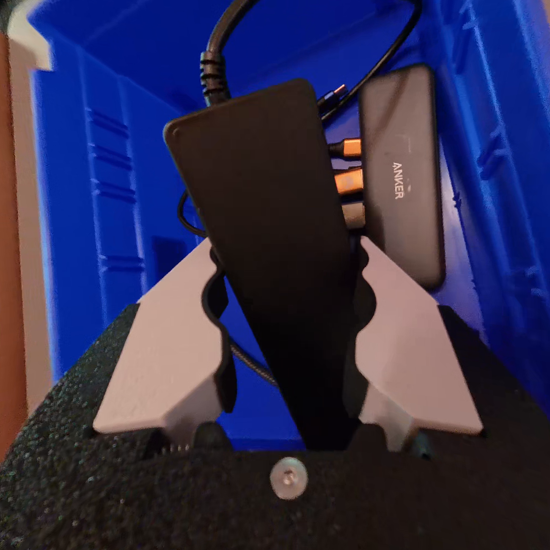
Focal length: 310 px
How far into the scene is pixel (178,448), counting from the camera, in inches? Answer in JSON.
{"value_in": 2.7}

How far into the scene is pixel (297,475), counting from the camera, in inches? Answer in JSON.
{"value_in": 2.1}

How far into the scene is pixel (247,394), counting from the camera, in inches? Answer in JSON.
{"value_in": 8.9}

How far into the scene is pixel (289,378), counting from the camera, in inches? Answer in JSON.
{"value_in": 5.0}

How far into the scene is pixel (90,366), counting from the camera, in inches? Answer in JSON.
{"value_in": 3.0}

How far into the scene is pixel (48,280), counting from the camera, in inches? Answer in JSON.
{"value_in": 6.4}

